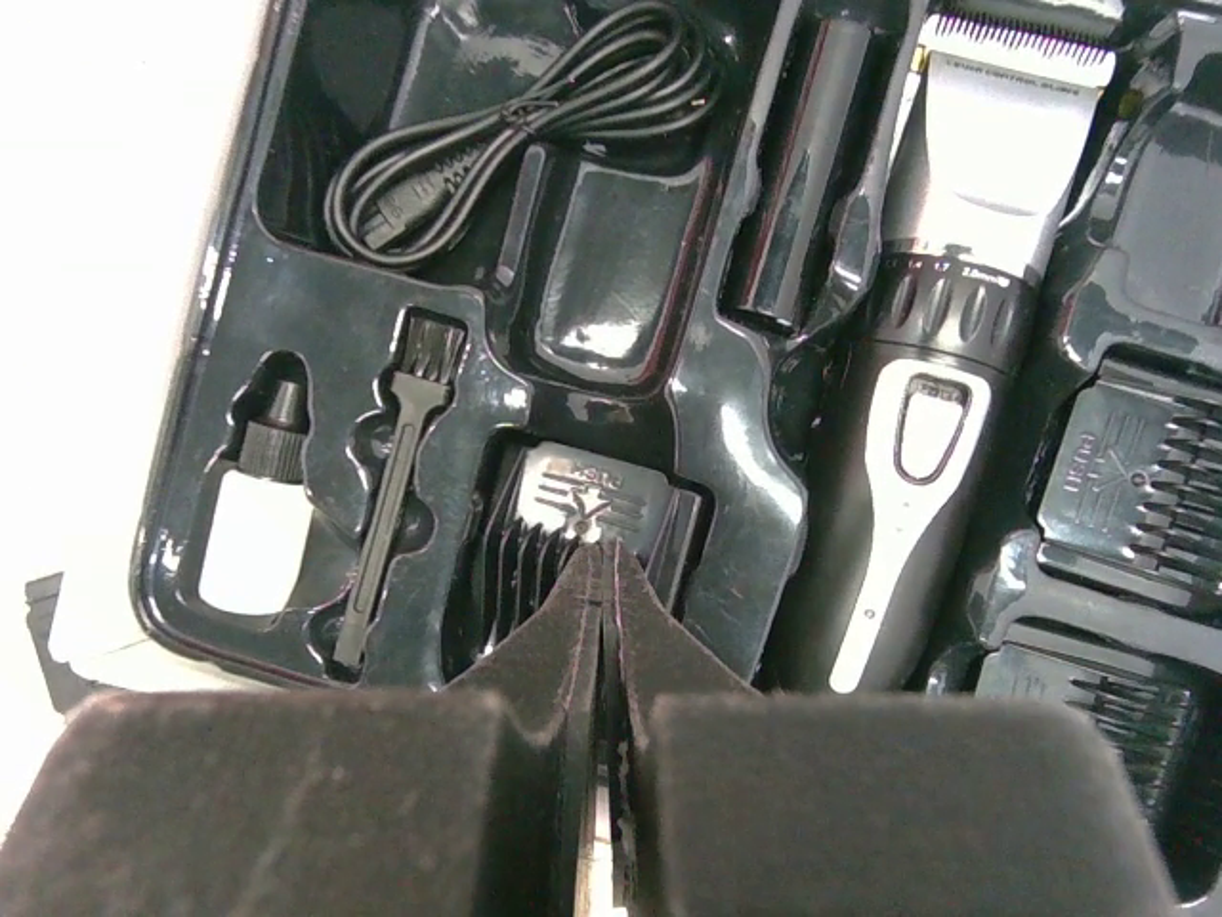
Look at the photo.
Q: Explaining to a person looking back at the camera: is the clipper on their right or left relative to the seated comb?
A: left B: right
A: A
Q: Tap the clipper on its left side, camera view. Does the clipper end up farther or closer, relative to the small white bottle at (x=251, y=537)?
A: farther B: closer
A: A
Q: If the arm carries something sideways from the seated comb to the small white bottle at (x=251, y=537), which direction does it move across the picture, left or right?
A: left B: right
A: A
